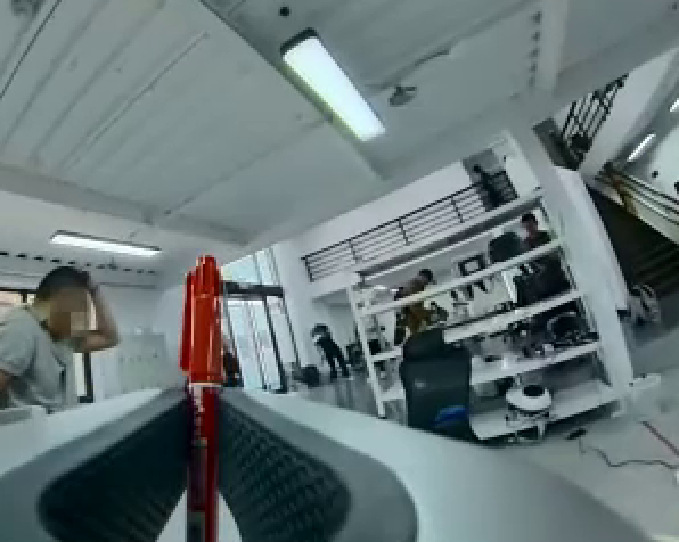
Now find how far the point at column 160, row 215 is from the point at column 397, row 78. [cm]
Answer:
249.4 cm
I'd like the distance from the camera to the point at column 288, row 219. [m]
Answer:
4.332 m
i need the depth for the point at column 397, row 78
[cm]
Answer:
239.7 cm
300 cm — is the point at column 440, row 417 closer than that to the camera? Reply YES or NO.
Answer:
YES
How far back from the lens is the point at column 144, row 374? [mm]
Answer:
4082 mm
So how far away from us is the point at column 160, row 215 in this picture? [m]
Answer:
3.098 m
